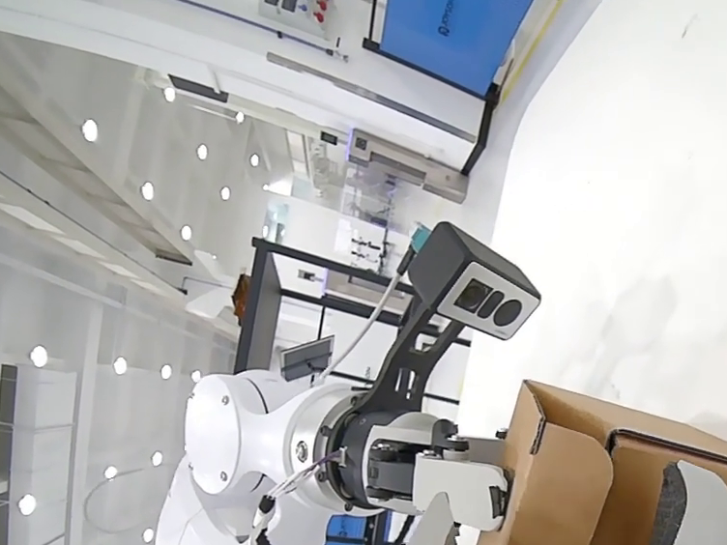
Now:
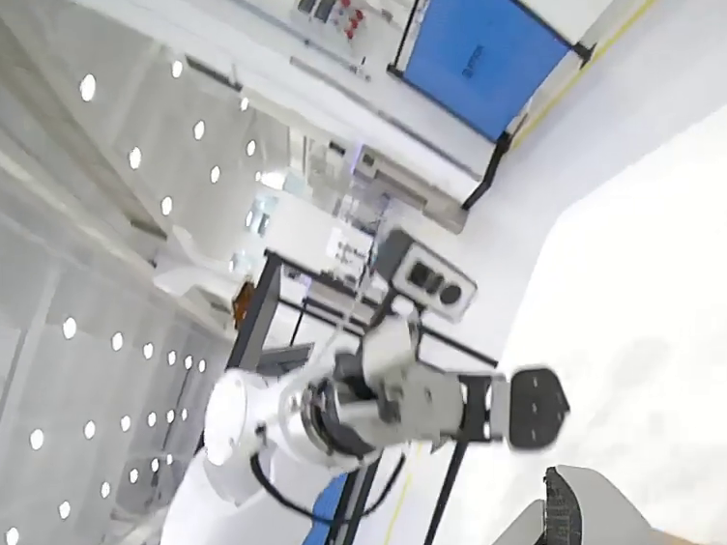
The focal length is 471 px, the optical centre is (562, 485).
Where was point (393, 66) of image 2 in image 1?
[369, 39]
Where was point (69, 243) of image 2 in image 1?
[102, 284]
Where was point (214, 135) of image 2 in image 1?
[217, 154]
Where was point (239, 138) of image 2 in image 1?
[241, 152]
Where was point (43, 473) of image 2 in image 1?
[122, 505]
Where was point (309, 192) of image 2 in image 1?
[317, 194]
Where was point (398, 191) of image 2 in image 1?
[397, 171]
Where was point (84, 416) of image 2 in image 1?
[150, 447]
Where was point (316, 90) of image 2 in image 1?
[298, 83]
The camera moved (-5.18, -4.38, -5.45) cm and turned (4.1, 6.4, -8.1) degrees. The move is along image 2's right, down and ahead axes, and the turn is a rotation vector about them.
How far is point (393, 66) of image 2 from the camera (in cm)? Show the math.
Same point in image 1: (369, 39)
Lens distortion: too large to triangulate
Depth ≈ 342.7 cm
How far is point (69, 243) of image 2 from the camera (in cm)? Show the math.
Same point in image 1: (102, 284)
Lens distortion: too large to triangulate
Depth ≈ 357.4 cm
